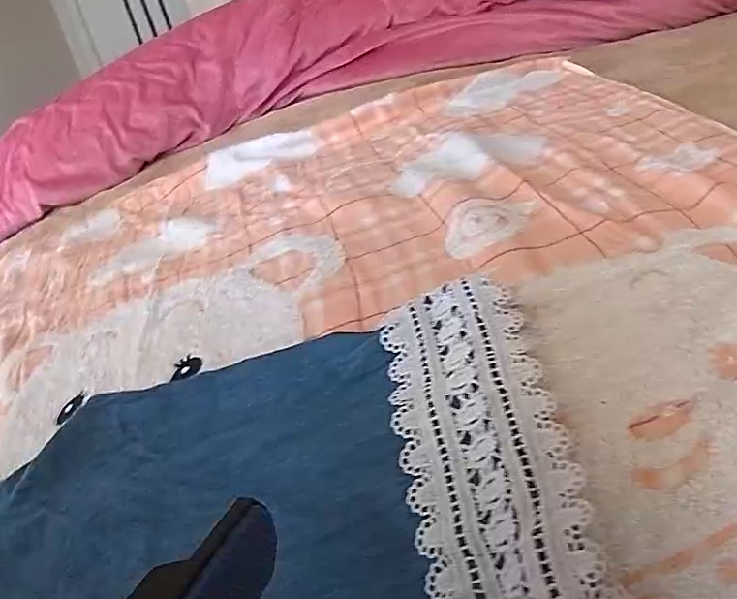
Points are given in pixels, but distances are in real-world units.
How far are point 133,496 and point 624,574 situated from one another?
0.801ft

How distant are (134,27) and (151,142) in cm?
277.7

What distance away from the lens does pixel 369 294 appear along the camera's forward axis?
0.385m

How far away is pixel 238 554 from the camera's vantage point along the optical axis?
9.2 centimetres

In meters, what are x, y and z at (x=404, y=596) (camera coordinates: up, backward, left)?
(-0.105, -0.195, -0.009)

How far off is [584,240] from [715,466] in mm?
184

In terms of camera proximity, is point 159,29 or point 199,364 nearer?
point 199,364

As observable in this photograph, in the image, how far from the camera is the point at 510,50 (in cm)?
75.5

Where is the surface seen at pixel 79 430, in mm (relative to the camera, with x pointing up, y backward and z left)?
(-78, -347, 190)

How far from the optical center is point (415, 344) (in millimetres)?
284

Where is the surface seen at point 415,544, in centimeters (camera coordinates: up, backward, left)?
(-9.0, -20.8, -1.5)

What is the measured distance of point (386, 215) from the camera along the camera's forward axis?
0.463 meters

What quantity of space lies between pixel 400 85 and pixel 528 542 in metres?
0.717

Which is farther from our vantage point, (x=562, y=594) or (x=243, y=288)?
(x=243, y=288)

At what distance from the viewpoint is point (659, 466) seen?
0.197 metres

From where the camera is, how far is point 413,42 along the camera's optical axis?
0.807m

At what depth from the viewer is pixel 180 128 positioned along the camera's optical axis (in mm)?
923

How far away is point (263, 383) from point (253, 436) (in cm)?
3.9

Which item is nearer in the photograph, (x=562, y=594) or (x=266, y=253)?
(x=562, y=594)

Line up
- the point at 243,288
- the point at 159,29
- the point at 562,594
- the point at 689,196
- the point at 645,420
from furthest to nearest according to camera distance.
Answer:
the point at 159,29, the point at 243,288, the point at 689,196, the point at 645,420, the point at 562,594

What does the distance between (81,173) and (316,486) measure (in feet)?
2.879

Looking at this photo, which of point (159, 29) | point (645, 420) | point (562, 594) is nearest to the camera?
point (562, 594)

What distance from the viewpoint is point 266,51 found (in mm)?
886
